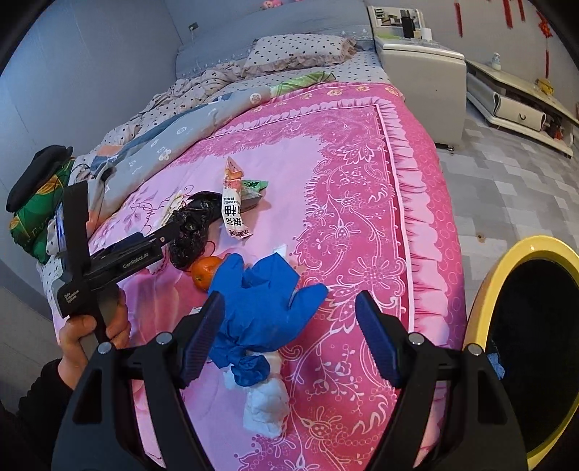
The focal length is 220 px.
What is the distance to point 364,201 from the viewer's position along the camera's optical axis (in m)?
0.272

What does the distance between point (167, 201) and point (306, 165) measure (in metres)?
0.323

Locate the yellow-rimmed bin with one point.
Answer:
(507, 275)

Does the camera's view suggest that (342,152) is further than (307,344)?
Yes

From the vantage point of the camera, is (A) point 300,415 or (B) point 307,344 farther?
(B) point 307,344

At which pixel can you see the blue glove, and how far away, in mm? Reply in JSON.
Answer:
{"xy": [264, 301], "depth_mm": 167}

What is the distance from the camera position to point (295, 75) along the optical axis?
1098 mm

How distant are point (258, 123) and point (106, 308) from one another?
0.575 metres

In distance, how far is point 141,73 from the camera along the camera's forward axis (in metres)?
1.353

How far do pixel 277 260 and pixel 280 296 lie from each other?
0.037 m

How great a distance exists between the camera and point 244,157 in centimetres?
45.2

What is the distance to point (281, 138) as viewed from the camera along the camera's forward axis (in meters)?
0.452

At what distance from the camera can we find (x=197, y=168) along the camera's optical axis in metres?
0.491

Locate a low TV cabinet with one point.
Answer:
[518, 105]

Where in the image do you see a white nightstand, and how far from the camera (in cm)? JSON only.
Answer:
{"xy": [423, 76], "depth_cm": 73.6}

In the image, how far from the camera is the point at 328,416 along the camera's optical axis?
0.134 m

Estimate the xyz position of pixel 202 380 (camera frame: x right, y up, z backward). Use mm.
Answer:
(-91, -150, -180)

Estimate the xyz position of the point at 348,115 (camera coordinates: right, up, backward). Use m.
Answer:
(0.126, 0.263, -0.426)

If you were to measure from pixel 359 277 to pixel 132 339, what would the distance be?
310 mm

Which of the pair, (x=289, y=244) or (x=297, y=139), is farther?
(x=297, y=139)

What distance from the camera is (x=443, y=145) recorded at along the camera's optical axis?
3.444 ft

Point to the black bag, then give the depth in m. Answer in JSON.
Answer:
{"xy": [192, 225], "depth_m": 0.285}
